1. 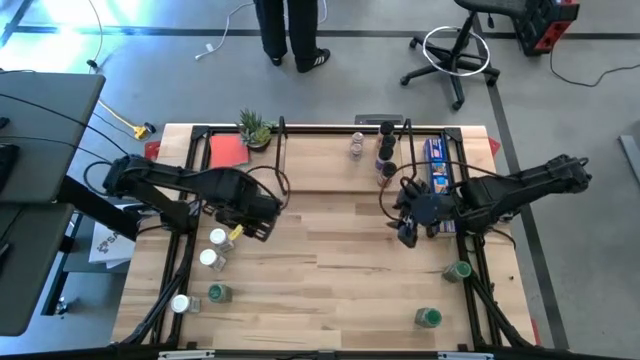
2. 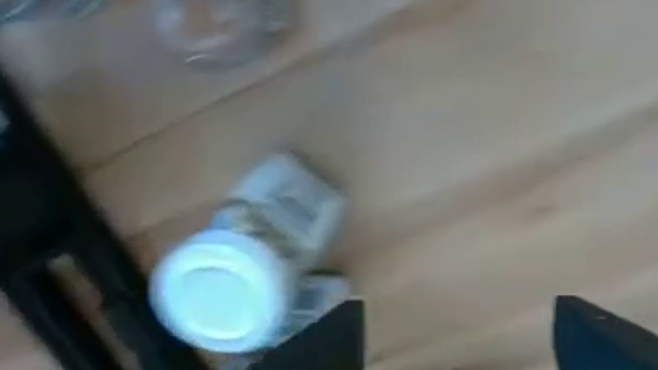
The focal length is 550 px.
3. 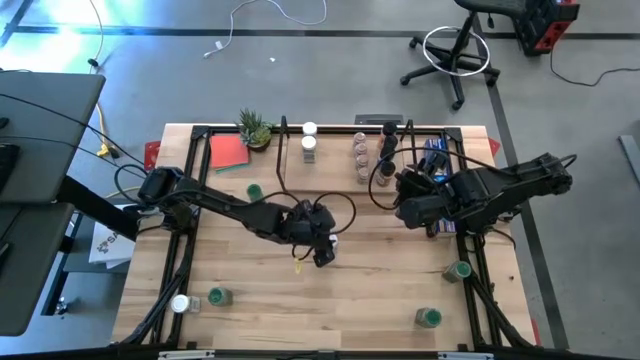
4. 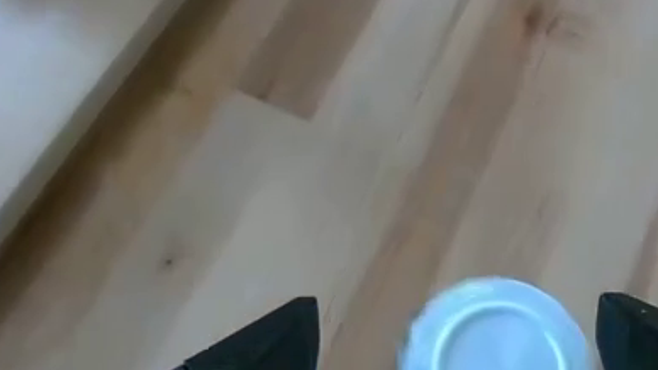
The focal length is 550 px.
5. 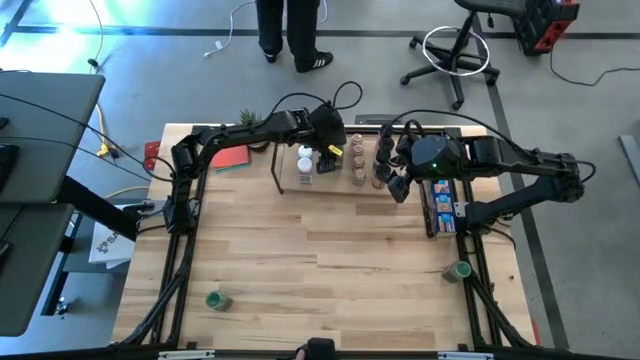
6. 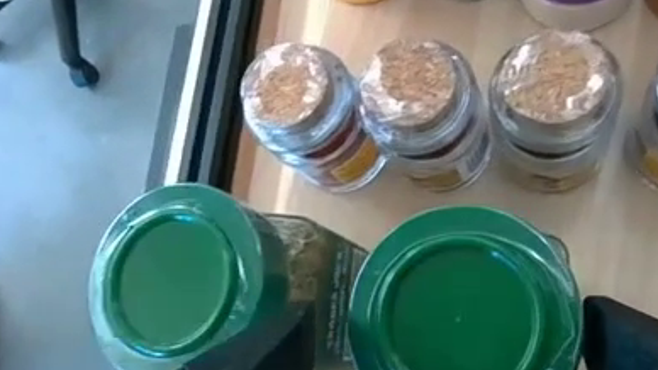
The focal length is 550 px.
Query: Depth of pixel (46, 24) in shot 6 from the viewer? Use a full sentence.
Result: From where the picture was taken, pixel (46, 24) in shot 6 is about 1.593 m away.
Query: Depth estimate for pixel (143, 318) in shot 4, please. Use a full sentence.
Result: Judging by eye, pixel (143, 318) in shot 4 is 0.242 m from the camera.
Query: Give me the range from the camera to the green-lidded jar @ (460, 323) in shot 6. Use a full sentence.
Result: The green-lidded jar @ (460, 323) in shot 6 appears at a camera distance of 0.096 m.
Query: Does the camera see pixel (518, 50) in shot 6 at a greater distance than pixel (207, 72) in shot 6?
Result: nope
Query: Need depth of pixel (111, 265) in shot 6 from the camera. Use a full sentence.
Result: Pixel (111, 265) in shot 6 lies at roughly 0.126 m from the camera.
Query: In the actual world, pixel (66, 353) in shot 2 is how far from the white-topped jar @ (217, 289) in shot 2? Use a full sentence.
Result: Going straight from pixel (66, 353) in shot 2 to the white-topped jar @ (217, 289) in shot 2 covers 0.199 m.
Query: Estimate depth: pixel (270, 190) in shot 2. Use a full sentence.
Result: The depth of pixel (270, 190) in shot 2 is 0.240 m.
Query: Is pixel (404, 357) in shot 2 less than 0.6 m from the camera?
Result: yep
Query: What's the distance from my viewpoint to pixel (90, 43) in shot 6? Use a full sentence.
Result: The image puts pixel (90, 43) in shot 6 at a depth of 1.517 m.
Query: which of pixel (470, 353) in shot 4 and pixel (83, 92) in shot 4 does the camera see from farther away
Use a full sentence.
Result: Looking at pixel (470, 353) in shot 4 and pixel (83, 92) in shot 4, the one further back is pixel (83, 92) in shot 4.
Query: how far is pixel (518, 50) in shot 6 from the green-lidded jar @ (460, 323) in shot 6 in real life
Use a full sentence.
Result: A string stretched from the green-lidded jar @ (460, 323) in shot 6 to pixel (518, 50) in shot 6 would measure 0.097 m.
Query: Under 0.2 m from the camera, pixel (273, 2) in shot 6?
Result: nope
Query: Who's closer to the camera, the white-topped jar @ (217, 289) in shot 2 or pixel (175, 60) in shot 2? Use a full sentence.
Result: Comparing the white-topped jar @ (217, 289) in shot 2 and pixel (175, 60) in shot 2, the smaller distance from the camera belongs to the white-topped jar @ (217, 289) in shot 2.
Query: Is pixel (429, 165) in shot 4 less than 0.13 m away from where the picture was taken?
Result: nope
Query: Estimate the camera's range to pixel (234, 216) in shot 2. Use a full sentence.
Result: Pixel (234, 216) in shot 2 appears at a camera distance of 0.217 m.
